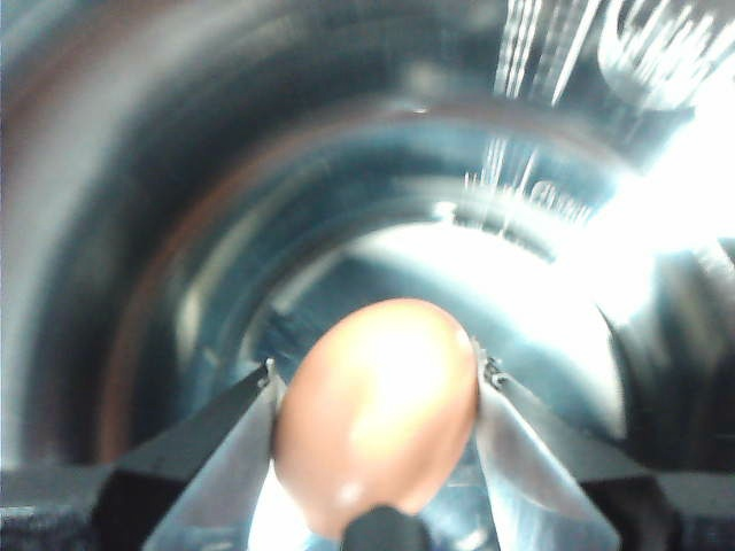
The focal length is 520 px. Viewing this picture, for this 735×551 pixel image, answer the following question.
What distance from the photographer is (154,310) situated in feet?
0.51

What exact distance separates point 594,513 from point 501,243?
13.6cm

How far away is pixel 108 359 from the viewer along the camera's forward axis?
145 millimetres

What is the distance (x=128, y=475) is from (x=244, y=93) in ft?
0.35

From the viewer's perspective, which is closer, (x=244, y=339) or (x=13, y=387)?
(x=13, y=387)

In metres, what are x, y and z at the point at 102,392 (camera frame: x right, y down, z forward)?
(-0.076, 0.033, 0.144)

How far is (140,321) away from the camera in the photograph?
15.2 centimetres

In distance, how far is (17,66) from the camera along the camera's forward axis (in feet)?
0.34

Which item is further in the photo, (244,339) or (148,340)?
(244,339)

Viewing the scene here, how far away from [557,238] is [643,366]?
54mm

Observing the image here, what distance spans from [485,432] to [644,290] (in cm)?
9.8

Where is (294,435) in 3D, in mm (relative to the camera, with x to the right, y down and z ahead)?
(-18, 35, 112)

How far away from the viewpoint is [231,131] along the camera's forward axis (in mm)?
146

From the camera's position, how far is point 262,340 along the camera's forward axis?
187mm

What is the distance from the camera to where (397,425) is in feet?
0.35

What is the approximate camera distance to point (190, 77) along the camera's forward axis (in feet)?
0.42

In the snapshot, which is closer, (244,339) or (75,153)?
(75,153)

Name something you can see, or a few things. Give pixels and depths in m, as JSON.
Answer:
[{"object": "egg", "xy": [377, 414], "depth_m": 0.106}]
